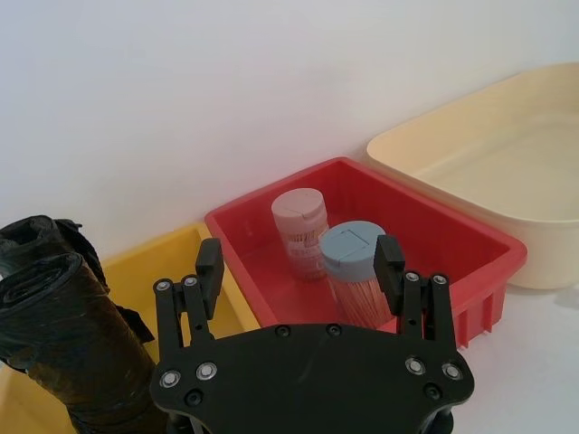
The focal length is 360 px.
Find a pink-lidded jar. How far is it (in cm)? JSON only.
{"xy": [300, 214], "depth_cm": 33.2}
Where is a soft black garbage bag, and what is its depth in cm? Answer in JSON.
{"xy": [65, 334], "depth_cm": 16.8}
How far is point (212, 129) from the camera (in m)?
0.37
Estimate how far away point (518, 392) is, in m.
0.24
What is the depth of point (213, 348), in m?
0.11
